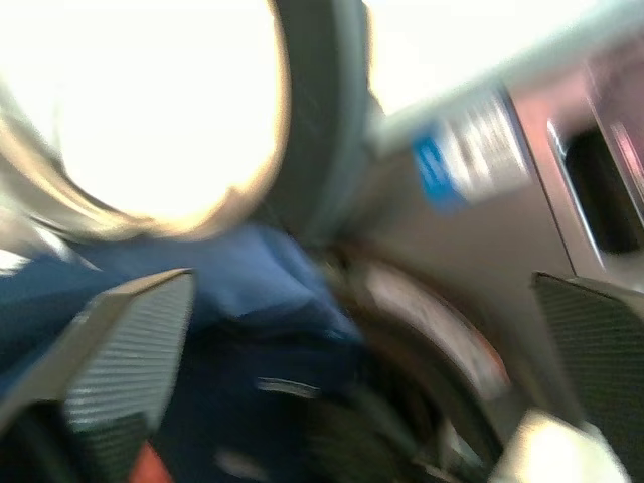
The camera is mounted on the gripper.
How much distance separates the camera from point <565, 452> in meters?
Roughly 0.229 meters.

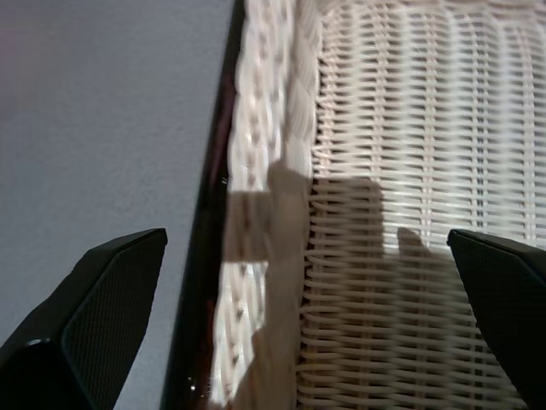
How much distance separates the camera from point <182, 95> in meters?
Roughly 0.556 meters.

